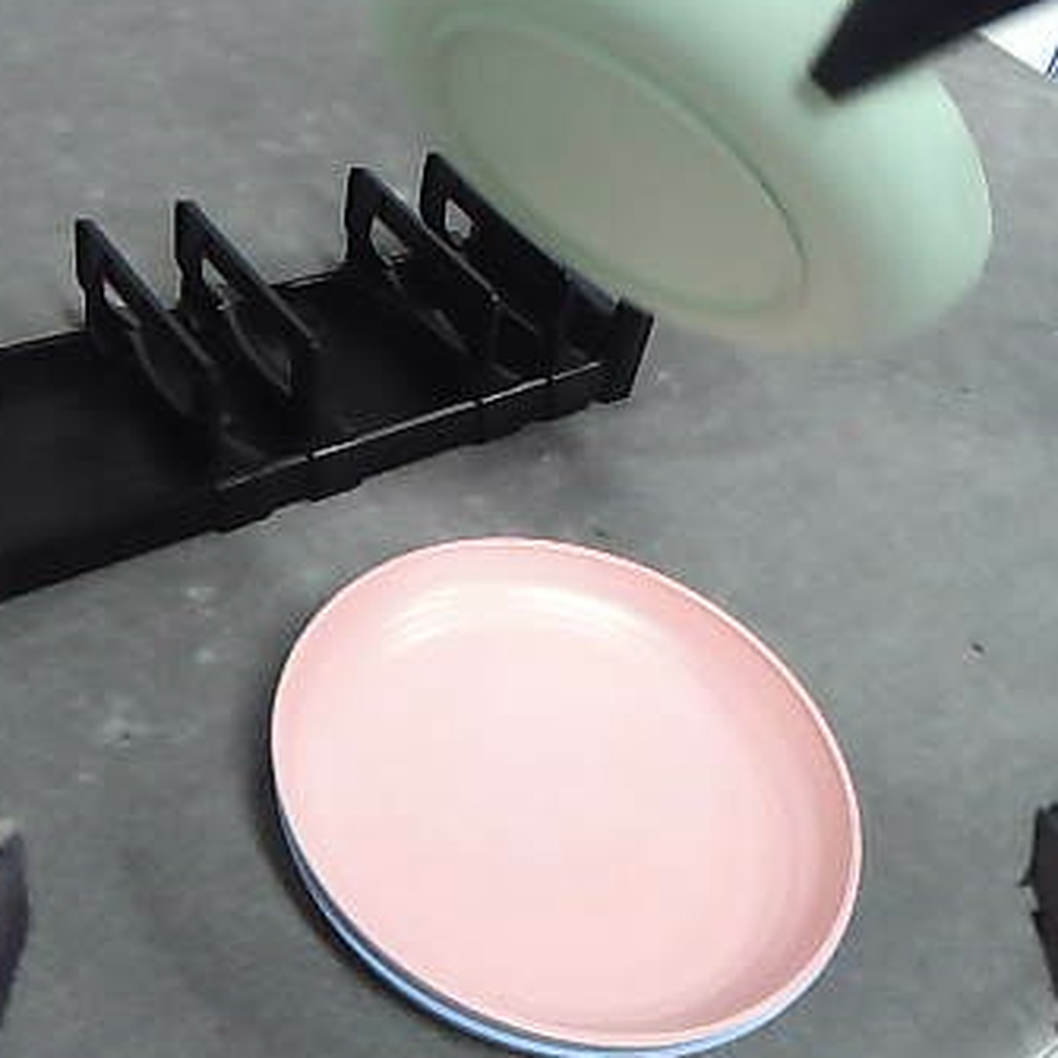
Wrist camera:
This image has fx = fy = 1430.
Prompt: need width of the pink plate near (566, 791)
I need it in inches.
Response: 7.9

Prompt: Estimate how far from the lens the rack near (99, 431) is. I need it in inches.
Response: 22.8

